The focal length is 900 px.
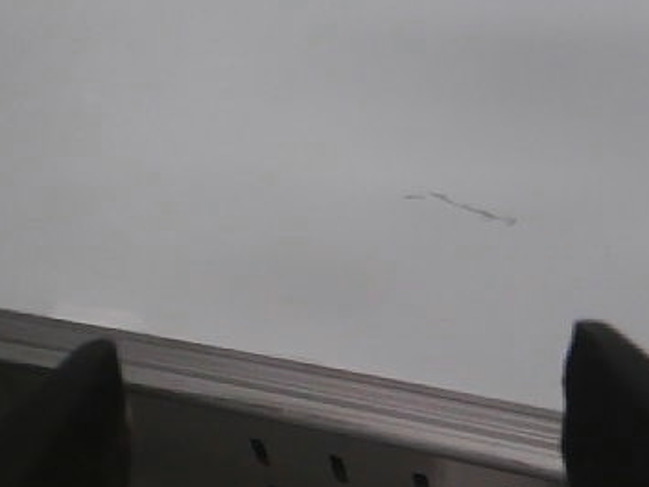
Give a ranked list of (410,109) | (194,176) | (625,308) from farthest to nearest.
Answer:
(194,176) > (410,109) > (625,308)

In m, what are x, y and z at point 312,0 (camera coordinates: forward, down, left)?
(0.307, -0.084, 0.004)

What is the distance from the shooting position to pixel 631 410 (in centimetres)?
9.4

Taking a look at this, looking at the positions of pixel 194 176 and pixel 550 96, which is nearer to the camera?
pixel 550 96

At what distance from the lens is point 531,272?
0.283 metres

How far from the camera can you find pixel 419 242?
29.4cm

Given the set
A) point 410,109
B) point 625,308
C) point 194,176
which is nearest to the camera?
point 625,308

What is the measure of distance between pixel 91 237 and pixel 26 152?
0.043m

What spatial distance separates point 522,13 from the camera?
285 mm

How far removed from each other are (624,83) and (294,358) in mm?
139

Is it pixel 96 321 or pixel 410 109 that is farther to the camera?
pixel 96 321

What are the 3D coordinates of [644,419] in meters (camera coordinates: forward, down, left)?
(0.092, 0.017, -0.032)

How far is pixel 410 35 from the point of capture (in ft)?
0.972

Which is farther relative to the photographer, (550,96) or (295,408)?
(295,408)

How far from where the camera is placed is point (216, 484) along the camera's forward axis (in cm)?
47.6

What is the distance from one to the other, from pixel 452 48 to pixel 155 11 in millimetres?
112

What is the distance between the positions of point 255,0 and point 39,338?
14.5 cm

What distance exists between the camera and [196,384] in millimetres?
315

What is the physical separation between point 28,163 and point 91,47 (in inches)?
1.96

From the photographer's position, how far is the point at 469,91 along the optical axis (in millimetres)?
290

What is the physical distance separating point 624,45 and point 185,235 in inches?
6.32

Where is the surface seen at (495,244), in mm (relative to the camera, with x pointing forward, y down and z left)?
(287, 0, -54)

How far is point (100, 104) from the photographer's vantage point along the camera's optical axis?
333 millimetres
